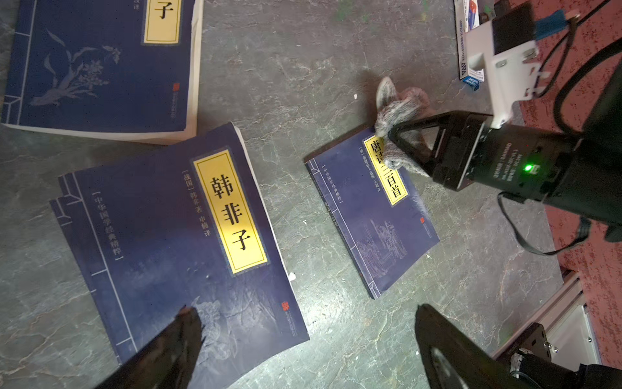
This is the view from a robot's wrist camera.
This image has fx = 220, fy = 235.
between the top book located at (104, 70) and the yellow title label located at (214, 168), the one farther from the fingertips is the top book.
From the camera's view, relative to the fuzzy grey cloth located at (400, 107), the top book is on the left.
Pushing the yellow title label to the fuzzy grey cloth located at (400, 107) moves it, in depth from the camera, farther
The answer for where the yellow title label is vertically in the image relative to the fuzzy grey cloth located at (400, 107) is down.
